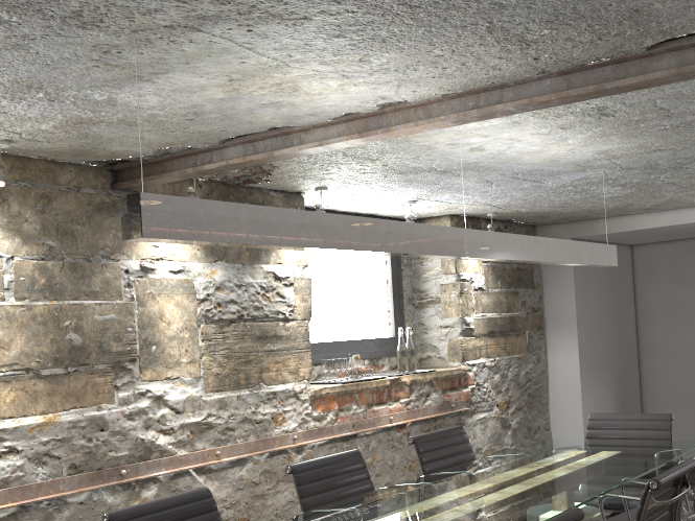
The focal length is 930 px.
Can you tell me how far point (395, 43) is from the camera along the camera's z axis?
2.57 m

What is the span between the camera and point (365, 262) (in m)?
6.28

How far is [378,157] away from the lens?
4.23 metres

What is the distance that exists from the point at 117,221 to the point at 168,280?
37 cm

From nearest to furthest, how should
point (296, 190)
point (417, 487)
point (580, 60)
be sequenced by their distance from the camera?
point (580, 60) < point (417, 487) < point (296, 190)

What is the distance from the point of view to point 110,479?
156 inches

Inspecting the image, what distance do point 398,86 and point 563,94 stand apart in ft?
1.74

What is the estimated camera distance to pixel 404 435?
5756 mm

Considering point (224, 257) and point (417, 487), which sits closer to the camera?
point (417, 487)

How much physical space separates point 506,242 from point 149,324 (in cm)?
165

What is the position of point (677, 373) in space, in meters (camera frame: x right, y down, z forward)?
(2.99, 1.02, 8.17)

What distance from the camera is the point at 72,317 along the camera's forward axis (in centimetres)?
394

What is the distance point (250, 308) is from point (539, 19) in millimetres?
2705

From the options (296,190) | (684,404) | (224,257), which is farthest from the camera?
(684,404)

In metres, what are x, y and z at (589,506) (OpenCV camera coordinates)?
(1.12, 1.14, 4.17)

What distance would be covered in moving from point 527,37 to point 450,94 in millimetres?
610

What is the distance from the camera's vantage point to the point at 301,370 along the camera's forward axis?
506cm

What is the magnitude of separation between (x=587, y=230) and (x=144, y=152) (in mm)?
4387

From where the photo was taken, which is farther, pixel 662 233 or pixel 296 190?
pixel 662 233

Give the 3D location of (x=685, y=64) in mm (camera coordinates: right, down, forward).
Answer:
(993, -579, 2693)

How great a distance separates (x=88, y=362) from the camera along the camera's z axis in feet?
13.1

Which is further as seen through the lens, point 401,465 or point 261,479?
point 401,465

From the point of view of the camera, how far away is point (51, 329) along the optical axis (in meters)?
3.86
